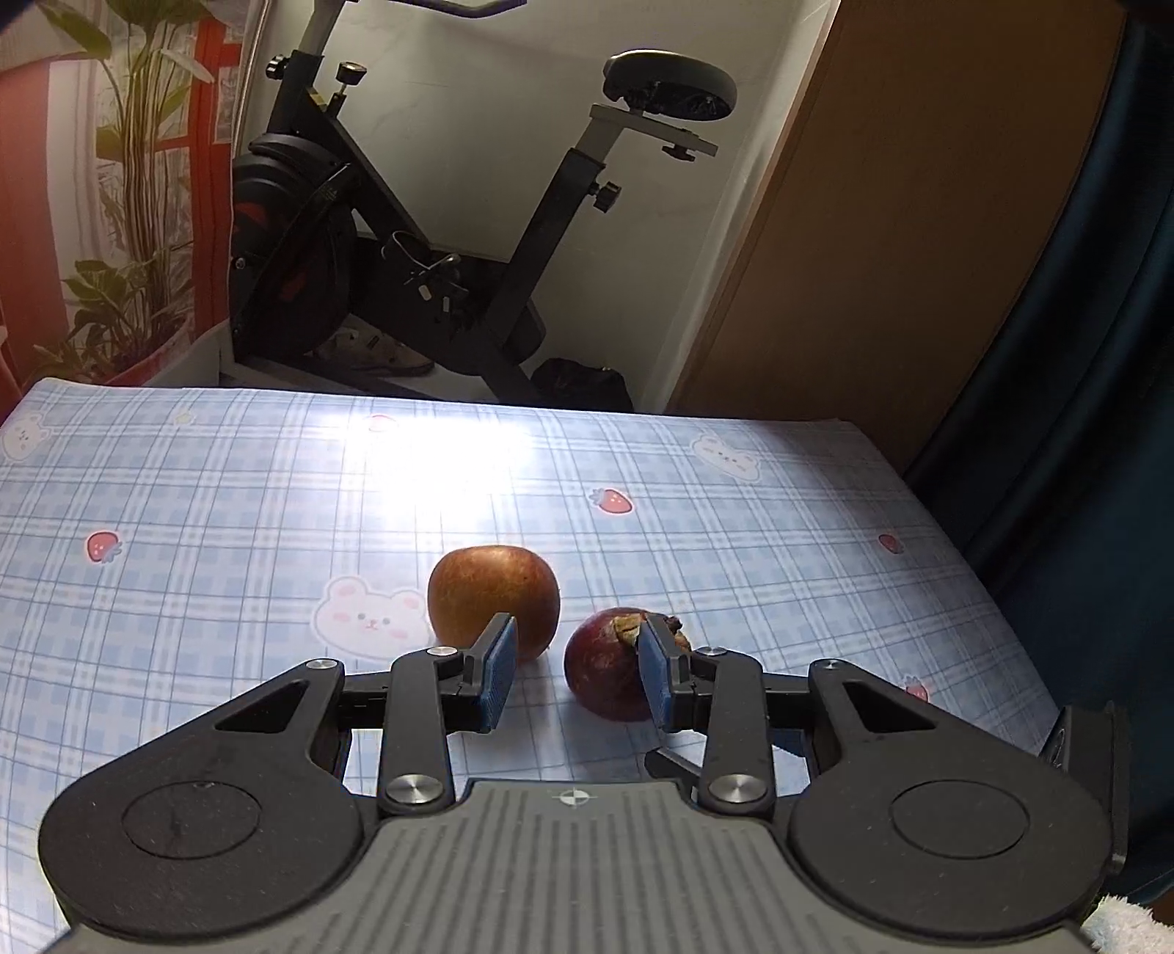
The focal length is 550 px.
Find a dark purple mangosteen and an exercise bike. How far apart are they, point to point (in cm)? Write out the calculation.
Dark purple mangosteen: at (606, 672), depth ≈ 24.3 cm
Exercise bike: at (412, 243), depth ≈ 75.2 cm
Offset across the image ≈ 53.9 cm
Depth offset = 75.2 - 24.3 = 50.9 cm
Distance = √(offset across the image² + depth offset²) = √(53.9² + 50.9²) = 74.1 cm
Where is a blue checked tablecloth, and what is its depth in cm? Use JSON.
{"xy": [221, 514], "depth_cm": 29.3}
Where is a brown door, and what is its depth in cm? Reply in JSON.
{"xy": [918, 221], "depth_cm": 42.9}
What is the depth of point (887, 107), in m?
0.36
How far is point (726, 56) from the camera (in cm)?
78.8
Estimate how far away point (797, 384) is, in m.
0.59
